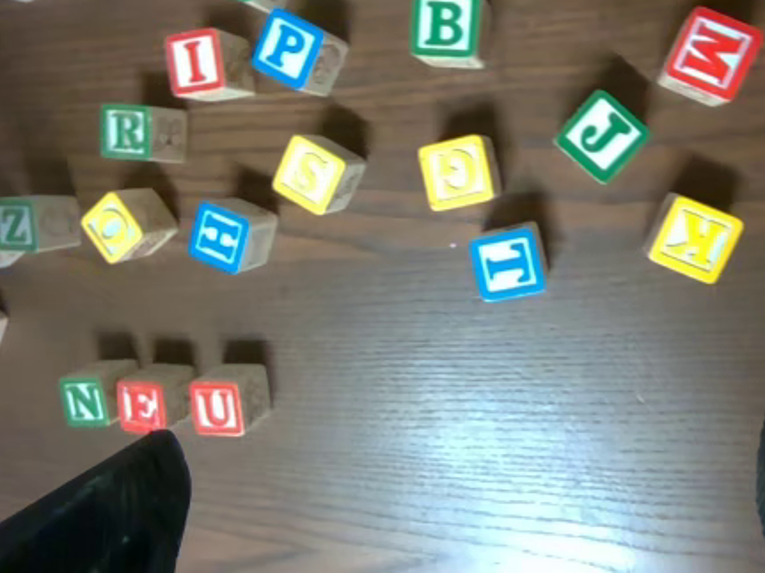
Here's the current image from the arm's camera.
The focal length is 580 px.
Q: Edge to edge, how wide is the yellow-faced cube @ <458, 162>? I need it in inches.
A: ~1.3 inches.
Q: Pick the farther one: the wooden block @ <128, 224> or the yellow-faced cube @ <458, 162>.
A: The wooden block.
Q: For the log: distance between the yellow-faced cube @ <458, 162> and the wooden block @ <128, 224>? I need it in inches.
A: ~7.3 inches.
